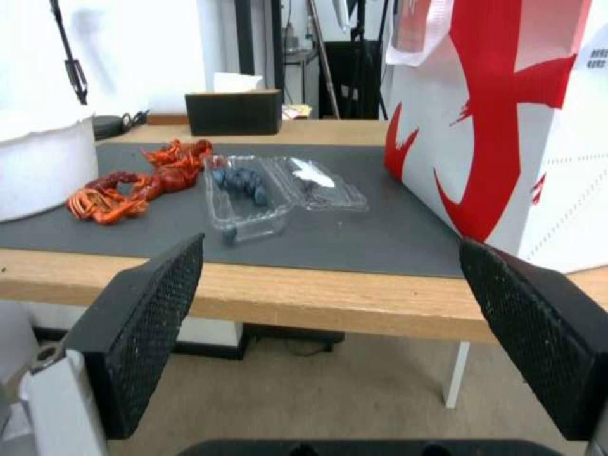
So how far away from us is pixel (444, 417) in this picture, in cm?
Approximately 106.5 cm
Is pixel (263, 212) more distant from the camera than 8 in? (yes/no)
Yes
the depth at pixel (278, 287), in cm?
Approximately 31.9 cm
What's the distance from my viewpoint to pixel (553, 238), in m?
Approximately 0.293 m
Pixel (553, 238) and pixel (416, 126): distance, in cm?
Approximately 18.3 cm
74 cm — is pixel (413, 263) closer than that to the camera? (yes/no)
Yes
